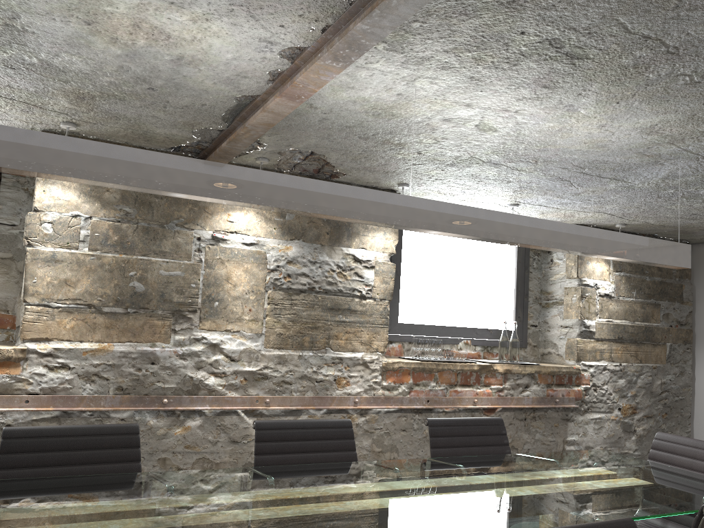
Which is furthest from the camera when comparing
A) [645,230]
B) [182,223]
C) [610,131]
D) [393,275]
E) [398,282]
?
[645,230]

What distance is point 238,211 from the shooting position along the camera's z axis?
3453 millimetres

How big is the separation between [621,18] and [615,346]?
3.58 metres

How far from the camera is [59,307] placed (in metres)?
3.01

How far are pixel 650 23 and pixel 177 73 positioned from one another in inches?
61.7

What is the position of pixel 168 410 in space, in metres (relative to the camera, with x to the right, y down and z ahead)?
(-0.95, 0.75, 3.15)

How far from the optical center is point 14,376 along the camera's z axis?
289 centimetres

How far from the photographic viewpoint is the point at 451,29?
1.79 m

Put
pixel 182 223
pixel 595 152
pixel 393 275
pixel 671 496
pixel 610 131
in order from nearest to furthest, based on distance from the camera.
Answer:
1. pixel 671 496
2. pixel 610 131
3. pixel 595 152
4. pixel 182 223
5. pixel 393 275

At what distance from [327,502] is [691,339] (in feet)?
14.3

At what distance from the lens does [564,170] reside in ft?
10.6

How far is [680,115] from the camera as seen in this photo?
2352 millimetres

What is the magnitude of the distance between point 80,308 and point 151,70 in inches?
55.1

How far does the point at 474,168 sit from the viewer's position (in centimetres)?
328

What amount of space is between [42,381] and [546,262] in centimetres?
369

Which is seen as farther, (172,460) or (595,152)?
(172,460)

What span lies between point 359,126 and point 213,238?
44.8 inches

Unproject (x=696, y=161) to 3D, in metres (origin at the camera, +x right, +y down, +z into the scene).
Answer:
(1.64, -0.49, 2.91)

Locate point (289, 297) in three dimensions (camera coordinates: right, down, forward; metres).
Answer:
(-0.36, 0.19, 3.56)

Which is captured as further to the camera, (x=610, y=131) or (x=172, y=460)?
(x=172, y=460)

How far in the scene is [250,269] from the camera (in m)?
3.46

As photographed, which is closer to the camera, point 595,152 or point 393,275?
point 595,152

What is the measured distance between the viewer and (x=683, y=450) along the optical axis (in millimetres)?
2878
